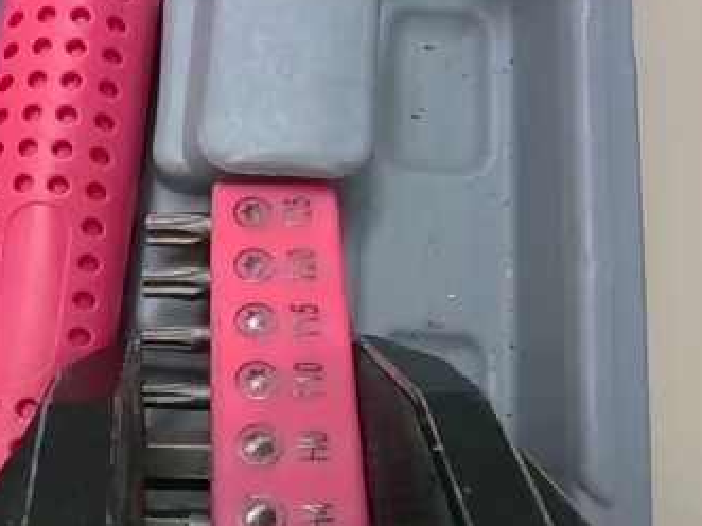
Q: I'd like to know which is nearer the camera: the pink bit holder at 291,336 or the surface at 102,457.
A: The surface at 102,457
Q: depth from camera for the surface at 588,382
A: 9.5cm
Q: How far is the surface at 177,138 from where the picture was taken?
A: 10.5cm
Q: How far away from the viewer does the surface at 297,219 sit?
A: 10.1cm
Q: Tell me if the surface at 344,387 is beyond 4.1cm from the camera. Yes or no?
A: Yes
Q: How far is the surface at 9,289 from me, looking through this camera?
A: 9.3cm
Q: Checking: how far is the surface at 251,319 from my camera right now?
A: 9.5cm
